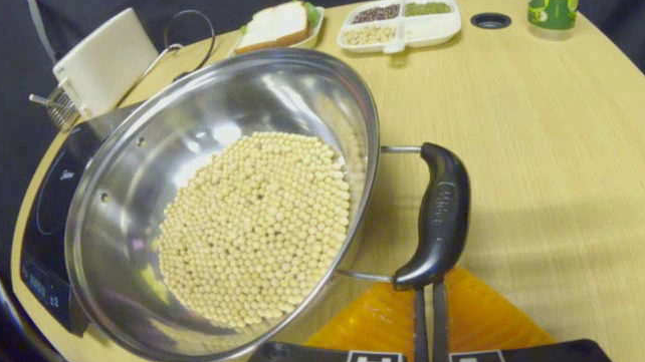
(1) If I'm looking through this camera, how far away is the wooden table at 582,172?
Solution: 17.1 centimetres
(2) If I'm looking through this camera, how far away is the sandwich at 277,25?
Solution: 43.5 centimetres
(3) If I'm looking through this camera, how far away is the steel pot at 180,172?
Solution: 30.0 centimetres
